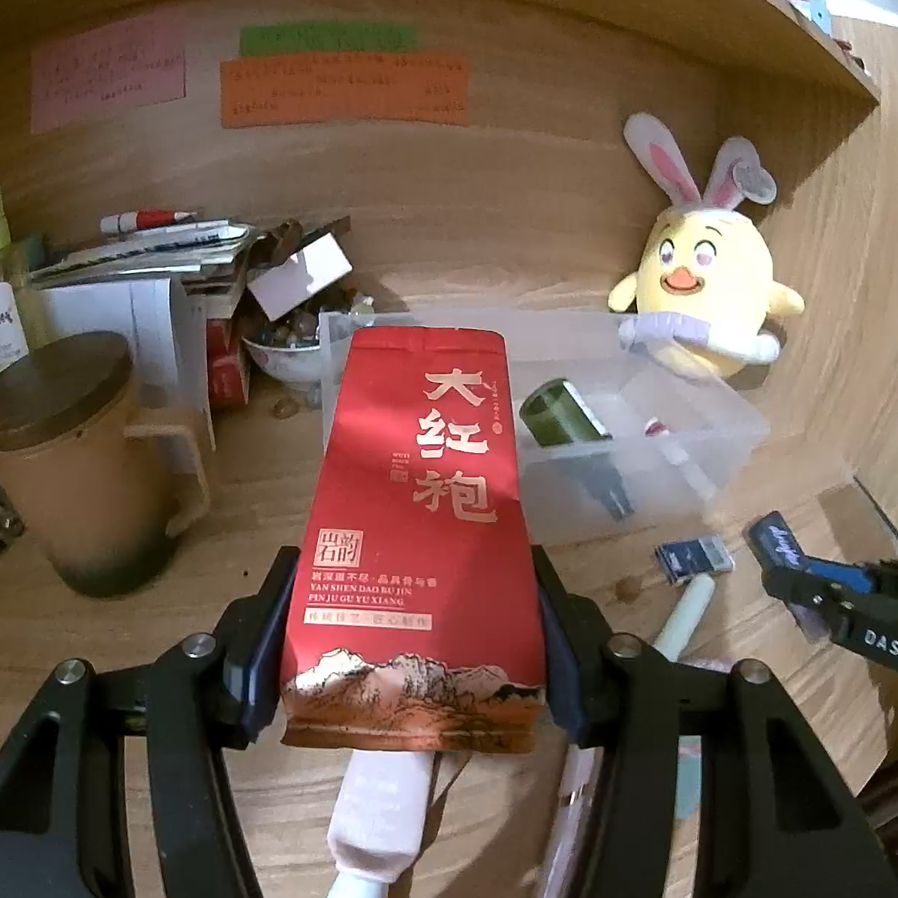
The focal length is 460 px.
[request] If you swept your eyes up from the bottom edge of the picture, which of the pink tube or the red tea pouch would you come to first?
[reply] The pink tube
[request] If the photo is trimmed a little at a time from the top, which of the red tea pouch or the pink tube gets cut off first?
[reply] The red tea pouch
